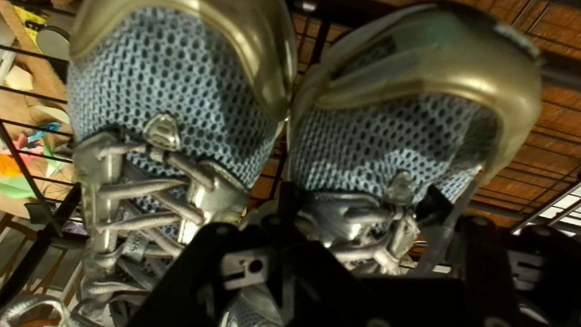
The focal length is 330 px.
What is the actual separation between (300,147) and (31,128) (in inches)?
28.79

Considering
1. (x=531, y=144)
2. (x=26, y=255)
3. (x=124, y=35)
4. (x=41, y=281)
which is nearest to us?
(x=124, y=35)

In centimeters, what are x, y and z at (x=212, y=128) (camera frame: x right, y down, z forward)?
(-3.2, -1.5, 13.3)

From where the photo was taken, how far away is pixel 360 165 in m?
0.13

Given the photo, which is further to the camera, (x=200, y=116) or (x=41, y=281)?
(x=41, y=281)

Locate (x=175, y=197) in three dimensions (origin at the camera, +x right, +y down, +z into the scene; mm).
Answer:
(-49, 14, 139)

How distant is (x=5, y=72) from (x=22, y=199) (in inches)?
18.30

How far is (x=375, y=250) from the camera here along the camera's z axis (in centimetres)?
13.9

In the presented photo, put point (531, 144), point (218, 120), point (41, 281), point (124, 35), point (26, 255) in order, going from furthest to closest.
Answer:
point (41, 281)
point (531, 144)
point (26, 255)
point (218, 120)
point (124, 35)

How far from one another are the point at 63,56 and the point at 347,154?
458 mm

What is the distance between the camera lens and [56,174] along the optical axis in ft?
2.32

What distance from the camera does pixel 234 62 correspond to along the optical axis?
0.11 metres

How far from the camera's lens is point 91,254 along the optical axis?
15.8 centimetres

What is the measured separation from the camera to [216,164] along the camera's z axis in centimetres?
14.0

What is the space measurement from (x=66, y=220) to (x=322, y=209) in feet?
0.96

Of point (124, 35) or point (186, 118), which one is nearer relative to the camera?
point (124, 35)

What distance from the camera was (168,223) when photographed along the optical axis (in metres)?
0.14

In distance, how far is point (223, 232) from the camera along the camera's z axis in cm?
11.2

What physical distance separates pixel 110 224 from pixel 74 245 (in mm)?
243

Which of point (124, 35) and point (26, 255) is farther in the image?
point (26, 255)

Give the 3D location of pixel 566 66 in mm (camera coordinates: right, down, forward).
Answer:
(129, -46, 156)

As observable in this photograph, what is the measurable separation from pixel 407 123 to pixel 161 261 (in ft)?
0.40

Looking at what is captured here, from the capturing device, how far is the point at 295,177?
145 mm
